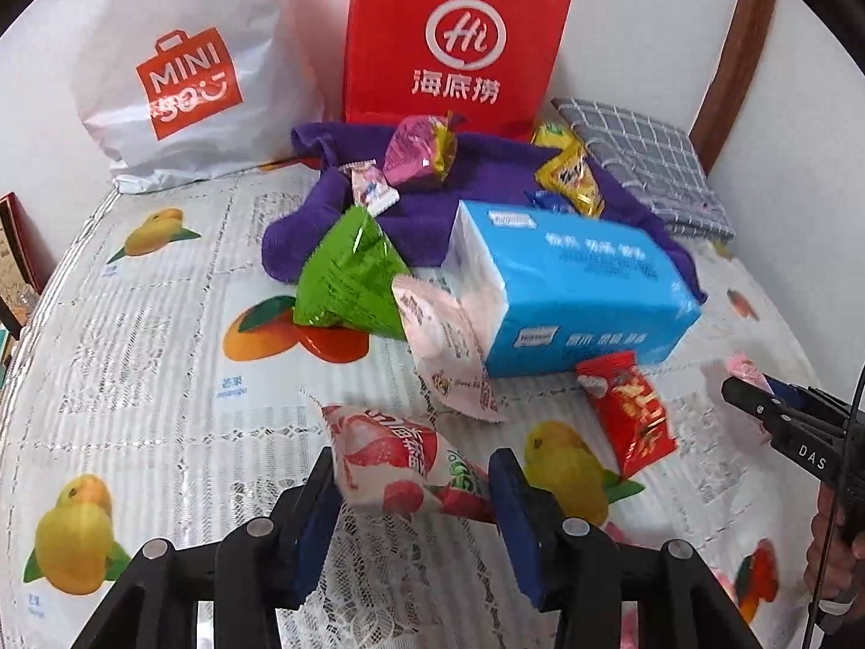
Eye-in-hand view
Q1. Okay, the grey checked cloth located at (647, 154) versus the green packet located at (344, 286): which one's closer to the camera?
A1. The green packet

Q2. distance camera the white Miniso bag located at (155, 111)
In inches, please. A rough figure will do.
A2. About 8 in

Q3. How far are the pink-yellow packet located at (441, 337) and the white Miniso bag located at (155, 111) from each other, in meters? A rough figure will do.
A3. About 0.33 m

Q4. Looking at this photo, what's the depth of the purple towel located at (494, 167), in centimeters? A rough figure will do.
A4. About 37 cm

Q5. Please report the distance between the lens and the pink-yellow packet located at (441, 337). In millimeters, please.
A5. About 163 mm

